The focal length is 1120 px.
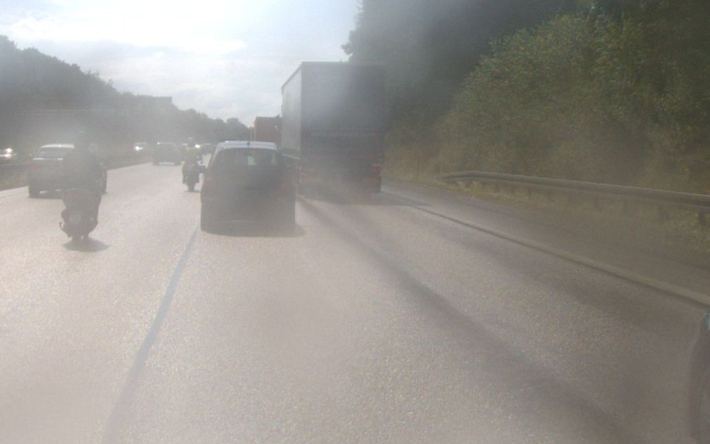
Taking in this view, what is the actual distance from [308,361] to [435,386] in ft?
3.59

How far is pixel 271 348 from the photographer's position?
8484 millimetres

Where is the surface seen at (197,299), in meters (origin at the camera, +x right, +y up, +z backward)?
(-1.58, -0.75, -11.28)

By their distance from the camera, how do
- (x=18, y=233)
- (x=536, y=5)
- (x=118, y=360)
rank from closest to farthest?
(x=118, y=360) → (x=18, y=233) → (x=536, y=5)

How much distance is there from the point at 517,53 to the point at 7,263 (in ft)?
129

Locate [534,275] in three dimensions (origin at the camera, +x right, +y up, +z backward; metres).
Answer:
(2.18, -0.61, -14.06)

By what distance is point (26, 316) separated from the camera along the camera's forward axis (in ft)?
32.5

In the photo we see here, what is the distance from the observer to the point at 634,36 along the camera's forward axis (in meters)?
35.4

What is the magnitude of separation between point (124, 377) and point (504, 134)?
1569 inches

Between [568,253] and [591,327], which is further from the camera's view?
[568,253]

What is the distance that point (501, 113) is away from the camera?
155 ft

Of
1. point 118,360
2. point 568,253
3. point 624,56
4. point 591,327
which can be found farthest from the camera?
point 624,56

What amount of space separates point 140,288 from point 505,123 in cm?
3298

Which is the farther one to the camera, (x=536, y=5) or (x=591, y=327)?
(x=536, y=5)

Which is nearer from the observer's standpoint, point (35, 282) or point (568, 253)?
point (35, 282)

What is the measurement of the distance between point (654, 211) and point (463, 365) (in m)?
17.1

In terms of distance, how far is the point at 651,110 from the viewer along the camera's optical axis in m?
33.8

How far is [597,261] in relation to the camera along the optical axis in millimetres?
15847

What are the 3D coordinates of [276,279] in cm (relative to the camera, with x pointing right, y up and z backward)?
(-91, -63, -1299)

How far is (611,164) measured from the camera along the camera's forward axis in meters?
34.6

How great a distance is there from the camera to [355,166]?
34077 mm

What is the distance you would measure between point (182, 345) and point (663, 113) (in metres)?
27.2

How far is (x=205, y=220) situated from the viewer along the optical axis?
19.8 meters
